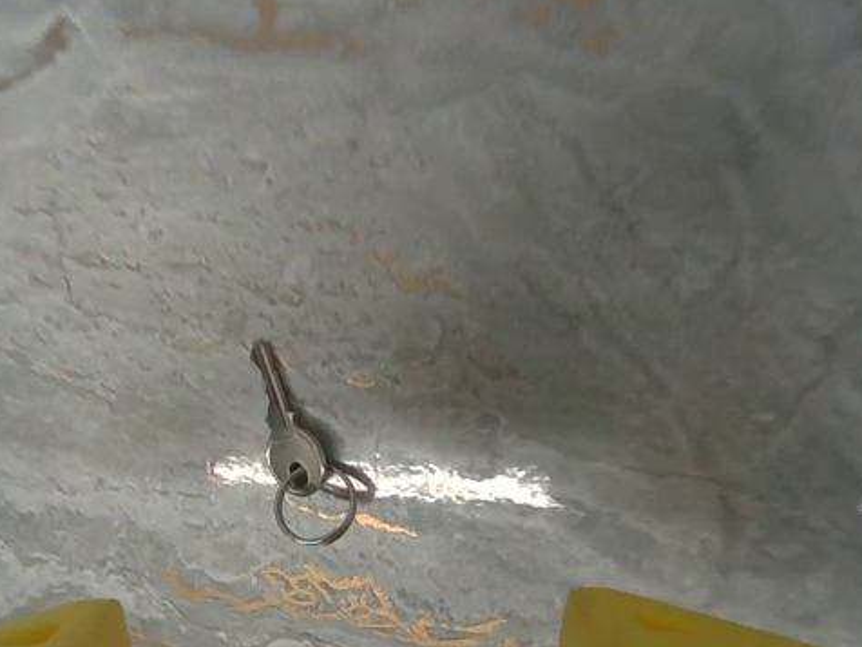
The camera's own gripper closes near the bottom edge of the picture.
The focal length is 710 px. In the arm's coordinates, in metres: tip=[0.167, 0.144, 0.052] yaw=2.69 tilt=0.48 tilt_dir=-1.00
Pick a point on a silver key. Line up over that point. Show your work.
Silver key: pixel (296, 457)
Going straight down, the gripper lands at: (433, 512)
Offset right in the picture ≈ -0.027 m
Offset up in the picture ≈ 0.008 m
Picture right, in the arm's axes = (cos(yaw), sin(yaw)) = (cos(2.69), sin(2.69)) = (-0.900, 0.436)
Picture up, in the arm's axes = (-sin(yaw), cos(yaw)) = (-0.436, -0.900)
Move = offset right * picture right + offset up * picture up = -0.027 * (-0.900, 0.436) + 0.008 * (-0.436, -0.900) = (0.021, -0.019) m
Target = tip + move = (0.167, 0.144) + (0.021, -0.019) = (0.188, 0.125) m
Distance to move = sqrt(0.021^2 + (-0.019)^2) = 0.028 m
Lined up to begin with (within 0.02 m)? 0.028 >= 0.02, so no
